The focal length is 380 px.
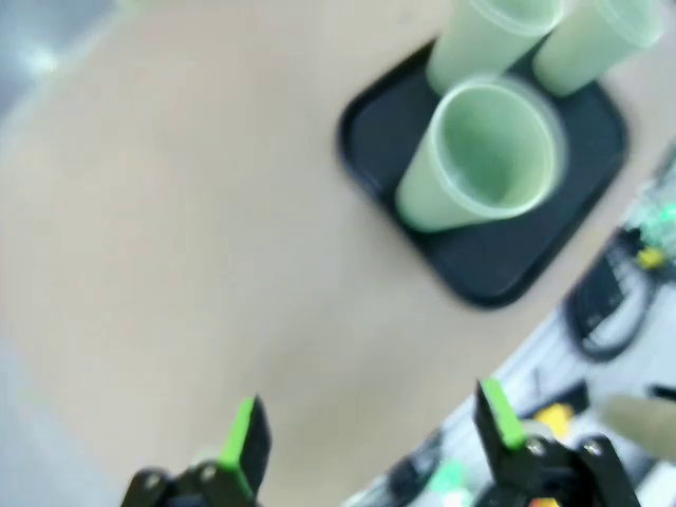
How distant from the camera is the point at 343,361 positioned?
37.9 cm

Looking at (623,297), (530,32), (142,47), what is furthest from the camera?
(623,297)

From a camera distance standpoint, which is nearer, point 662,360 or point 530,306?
point 530,306

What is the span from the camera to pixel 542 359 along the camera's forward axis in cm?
55.0

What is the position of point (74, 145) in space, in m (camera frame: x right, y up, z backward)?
(-0.314, 0.150, -0.349)

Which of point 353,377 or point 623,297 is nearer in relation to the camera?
point 353,377

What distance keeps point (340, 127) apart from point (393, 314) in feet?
0.641

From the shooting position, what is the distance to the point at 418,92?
1.208 feet

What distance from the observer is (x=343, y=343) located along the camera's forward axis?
14.88 inches

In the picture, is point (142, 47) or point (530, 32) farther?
point (142, 47)

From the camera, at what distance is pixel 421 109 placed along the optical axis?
36.9 cm

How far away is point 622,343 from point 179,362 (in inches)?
27.57

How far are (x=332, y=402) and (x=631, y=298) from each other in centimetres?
56.0

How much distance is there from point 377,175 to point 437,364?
20.4cm

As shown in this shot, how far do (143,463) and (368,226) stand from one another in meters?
0.369

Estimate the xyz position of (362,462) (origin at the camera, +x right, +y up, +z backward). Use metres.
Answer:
(0.020, -0.205, -0.383)

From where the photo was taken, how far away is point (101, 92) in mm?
349

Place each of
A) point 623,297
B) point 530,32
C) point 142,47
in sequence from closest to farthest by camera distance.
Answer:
point 530,32 < point 142,47 < point 623,297

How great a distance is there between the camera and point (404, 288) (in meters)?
0.380

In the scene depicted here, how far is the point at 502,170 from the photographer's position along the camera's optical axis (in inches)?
11.80

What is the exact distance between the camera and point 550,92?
37.4 centimetres

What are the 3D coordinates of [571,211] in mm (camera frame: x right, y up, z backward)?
(262, 72, -384)

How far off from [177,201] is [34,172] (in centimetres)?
21.5
